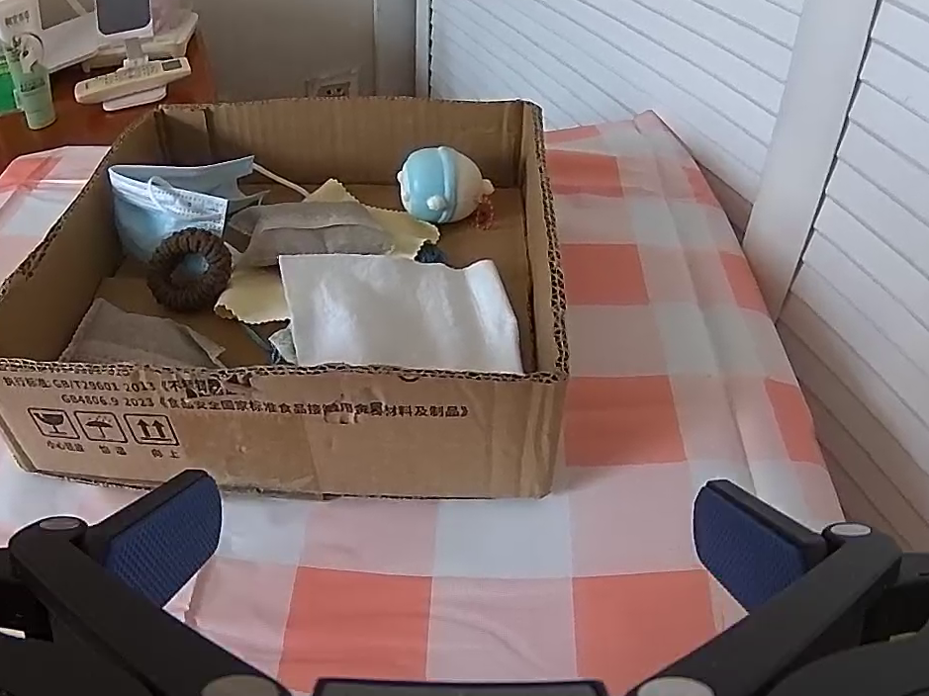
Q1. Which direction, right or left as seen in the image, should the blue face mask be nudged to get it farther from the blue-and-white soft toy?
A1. left

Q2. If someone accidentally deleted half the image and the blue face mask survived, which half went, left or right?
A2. right

